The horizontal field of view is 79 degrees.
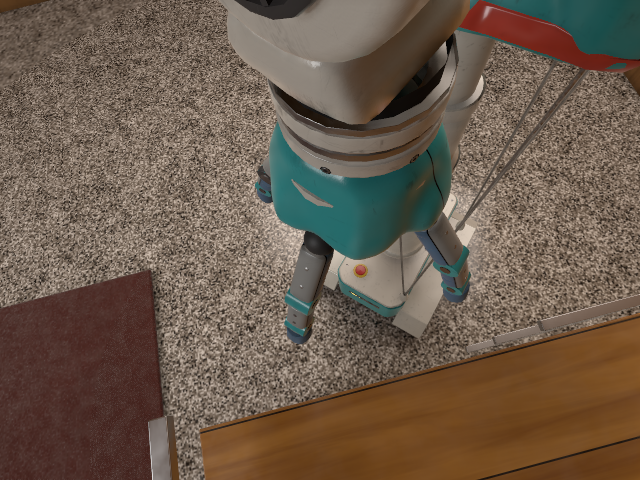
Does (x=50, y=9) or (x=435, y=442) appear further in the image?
(x=50, y=9)

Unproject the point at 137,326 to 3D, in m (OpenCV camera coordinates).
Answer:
(-0.697, 0.330, 1.474)

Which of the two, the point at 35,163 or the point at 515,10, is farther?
the point at 35,163

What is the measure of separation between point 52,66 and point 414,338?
2253 mm

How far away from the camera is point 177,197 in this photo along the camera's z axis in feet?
5.543

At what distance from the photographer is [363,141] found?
0.111 metres

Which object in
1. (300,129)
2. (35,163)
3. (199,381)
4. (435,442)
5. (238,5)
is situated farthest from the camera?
(35,163)

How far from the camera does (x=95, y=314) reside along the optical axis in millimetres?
1504

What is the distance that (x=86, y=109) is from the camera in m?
1.908

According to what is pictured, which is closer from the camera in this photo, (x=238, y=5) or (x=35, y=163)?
(x=238, y=5)

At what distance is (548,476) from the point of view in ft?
1.621

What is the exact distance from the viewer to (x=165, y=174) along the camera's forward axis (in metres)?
1.737

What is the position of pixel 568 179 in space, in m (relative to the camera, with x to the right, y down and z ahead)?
(1.013, -0.247, 1.574)

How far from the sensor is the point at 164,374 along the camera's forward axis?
1.427m

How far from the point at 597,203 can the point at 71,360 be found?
211.8 cm

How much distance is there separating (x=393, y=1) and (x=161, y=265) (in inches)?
65.71

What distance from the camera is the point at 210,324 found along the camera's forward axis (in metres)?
1.479

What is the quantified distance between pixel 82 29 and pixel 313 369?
218.4cm

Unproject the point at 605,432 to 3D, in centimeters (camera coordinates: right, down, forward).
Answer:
(37.4, 25.2, 50.6)

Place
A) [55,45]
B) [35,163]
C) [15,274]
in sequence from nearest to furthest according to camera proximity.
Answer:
[15,274], [35,163], [55,45]

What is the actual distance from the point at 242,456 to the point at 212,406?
0.937m

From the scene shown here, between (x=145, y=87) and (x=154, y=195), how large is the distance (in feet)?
2.052

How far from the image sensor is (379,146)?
11.4 cm
